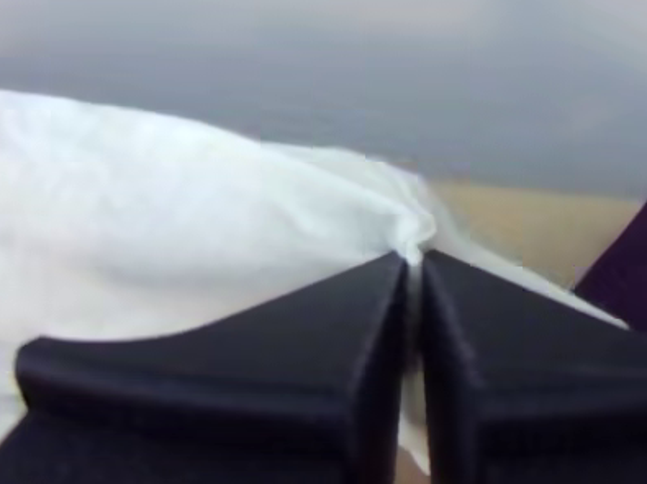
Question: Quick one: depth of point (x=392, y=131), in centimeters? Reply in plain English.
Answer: Along the camera's viewing axis, point (x=392, y=131) is 53.5 cm out.

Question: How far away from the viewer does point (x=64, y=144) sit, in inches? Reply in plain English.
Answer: Point (x=64, y=144) lies at roughly 6.2 in from the camera.

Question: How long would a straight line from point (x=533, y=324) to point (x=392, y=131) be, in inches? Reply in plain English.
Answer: The real-world distance between point (x=533, y=324) and point (x=392, y=131) is approximately 19.3 in.

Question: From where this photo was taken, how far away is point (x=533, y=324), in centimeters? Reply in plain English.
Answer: From where the picture was taken, point (x=533, y=324) is about 6.0 cm away.

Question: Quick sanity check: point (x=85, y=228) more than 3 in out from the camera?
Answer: Yes.

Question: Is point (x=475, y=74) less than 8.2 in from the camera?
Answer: No.

